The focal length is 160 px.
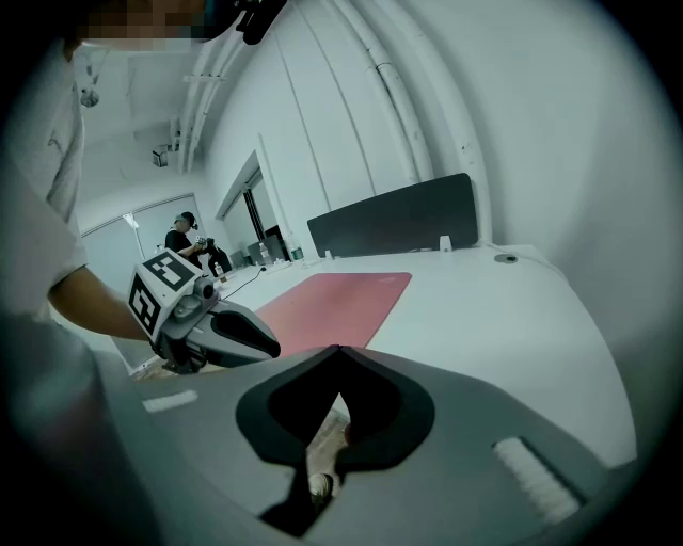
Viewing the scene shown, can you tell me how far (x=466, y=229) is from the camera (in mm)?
448

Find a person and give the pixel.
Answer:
[187,240]

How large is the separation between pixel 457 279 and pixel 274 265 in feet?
3.741

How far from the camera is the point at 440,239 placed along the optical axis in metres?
0.518

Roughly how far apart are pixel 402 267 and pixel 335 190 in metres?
0.586

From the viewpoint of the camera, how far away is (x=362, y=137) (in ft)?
2.053

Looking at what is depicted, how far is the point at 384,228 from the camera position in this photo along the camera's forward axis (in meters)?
0.639

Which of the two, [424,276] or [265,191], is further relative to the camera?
[265,191]

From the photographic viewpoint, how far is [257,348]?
0.551ft

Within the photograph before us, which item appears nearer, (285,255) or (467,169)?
(467,169)

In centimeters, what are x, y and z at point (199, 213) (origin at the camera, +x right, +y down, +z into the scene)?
(-251.4, -97.3, 221.8)

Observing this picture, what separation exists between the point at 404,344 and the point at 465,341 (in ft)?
0.307

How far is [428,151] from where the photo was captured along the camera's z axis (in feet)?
1.597

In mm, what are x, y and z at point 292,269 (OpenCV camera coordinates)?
(-305, 2, 986)

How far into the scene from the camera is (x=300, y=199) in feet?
3.351

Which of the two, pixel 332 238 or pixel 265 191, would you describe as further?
pixel 265 191

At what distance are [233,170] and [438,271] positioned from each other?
2.096 metres

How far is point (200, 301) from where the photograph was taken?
15.7cm
